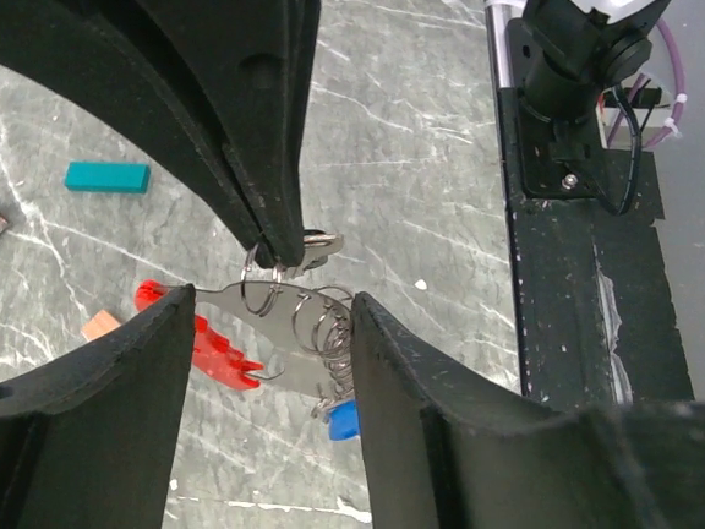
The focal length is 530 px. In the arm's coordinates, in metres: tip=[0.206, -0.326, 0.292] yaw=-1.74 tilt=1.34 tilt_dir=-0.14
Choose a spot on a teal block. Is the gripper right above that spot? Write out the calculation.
Teal block: pixel (94, 176)
Where the gripper would land: (277, 312)
Error right in the picture ~ -0.208 m
Error up in the picture ~ 0.212 m
Picture right, in the arm's axes = (cos(yaw), sin(yaw)) = (cos(-1.74), sin(-1.74)) = (-0.168, -0.986)
Picture up, in the arm's axes = (-sin(yaw), cos(yaw)) = (0.986, -0.168)
Move = error right * picture right + error up * picture up = -0.208 * (-0.168, -0.986) + 0.212 * (0.986, -0.168) = (0.244, 0.169) m
Target = tip + move = (0.206, -0.326) + (0.244, 0.169) = (0.450, -0.157) m
Length of the move = sqrt(0.244**2 + 0.169**2) = 0.297 m
Lined up (within 0.02 m)? 0.297 >= 0.02, so no
